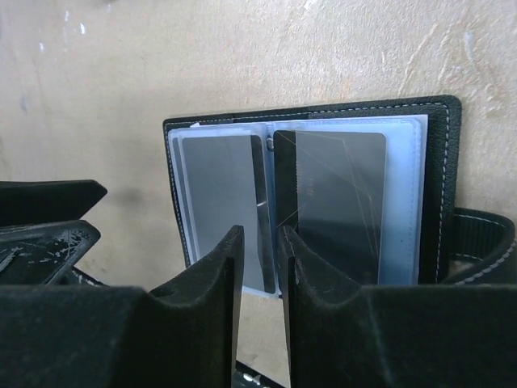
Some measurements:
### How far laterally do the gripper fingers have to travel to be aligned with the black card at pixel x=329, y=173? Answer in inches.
The off-center distance of the black card at pixel x=329, y=173 from the gripper centerline is 1.1 inches right.

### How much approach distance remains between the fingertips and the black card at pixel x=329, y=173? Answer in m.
Measured along the approach axis, the fingertips are short of the black card at pixel x=329, y=173 by 0.009 metres.

